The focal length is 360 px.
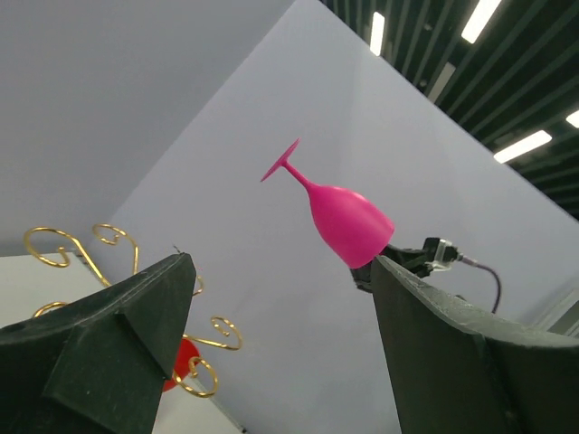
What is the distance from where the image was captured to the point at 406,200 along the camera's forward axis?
0.923 meters

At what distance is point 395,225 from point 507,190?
30.0 cm

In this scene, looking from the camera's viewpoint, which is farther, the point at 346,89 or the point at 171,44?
the point at 346,89

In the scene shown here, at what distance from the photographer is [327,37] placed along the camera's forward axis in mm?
940

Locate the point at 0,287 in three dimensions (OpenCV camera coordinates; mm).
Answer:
(-572, 132, 683)

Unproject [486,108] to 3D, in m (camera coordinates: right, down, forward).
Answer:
(1.709, -0.989, 3.109)

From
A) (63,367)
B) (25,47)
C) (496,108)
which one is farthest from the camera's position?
(496,108)

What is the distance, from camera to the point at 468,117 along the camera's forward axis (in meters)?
3.410

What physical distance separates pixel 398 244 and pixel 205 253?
0.513 metres

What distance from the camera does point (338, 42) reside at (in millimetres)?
938

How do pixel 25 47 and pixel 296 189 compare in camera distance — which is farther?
pixel 296 189

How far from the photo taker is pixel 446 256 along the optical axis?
52.2 centimetres

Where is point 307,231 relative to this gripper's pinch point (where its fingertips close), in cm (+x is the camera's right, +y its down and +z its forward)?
(4.1, 1.2, 78.7)

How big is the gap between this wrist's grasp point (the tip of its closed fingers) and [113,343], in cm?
7.8

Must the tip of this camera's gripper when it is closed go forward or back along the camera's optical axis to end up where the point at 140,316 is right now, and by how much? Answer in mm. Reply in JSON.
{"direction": "back", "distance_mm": 53}

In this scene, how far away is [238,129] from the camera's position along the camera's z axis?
964 mm

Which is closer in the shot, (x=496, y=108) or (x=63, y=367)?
(x=63, y=367)

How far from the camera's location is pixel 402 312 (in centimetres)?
10.4

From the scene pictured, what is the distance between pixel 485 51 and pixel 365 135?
2.310m

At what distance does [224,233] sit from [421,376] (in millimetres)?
895

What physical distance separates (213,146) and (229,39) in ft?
0.896

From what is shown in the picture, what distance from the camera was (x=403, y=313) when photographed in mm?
102

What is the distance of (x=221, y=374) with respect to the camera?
0.943 m

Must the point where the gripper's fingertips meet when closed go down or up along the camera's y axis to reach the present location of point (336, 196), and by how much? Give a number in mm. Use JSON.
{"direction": "up", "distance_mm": 46}

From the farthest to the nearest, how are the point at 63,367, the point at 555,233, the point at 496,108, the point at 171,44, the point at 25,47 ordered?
1. the point at 496,108
2. the point at 555,233
3. the point at 171,44
4. the point at 25,47
5. the point at 63,367

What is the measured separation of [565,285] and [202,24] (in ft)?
3.499

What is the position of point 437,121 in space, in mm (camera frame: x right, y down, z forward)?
(376, -259, 920)
